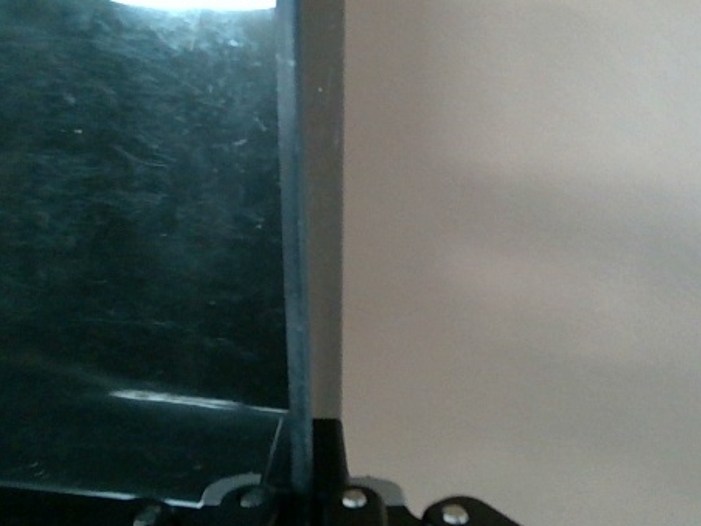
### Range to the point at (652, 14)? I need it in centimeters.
Estimated at 23.2 centimeters.

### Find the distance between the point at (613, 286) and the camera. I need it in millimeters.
Depth: 267 millimeters.

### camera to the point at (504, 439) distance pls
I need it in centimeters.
Somewhere near 29.2 centimeters.

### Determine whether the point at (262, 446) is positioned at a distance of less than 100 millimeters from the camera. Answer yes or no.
no

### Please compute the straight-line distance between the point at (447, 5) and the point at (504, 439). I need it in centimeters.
Looks like 20.0 centimeters.

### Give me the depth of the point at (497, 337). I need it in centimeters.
Around 27.7 centimeters.

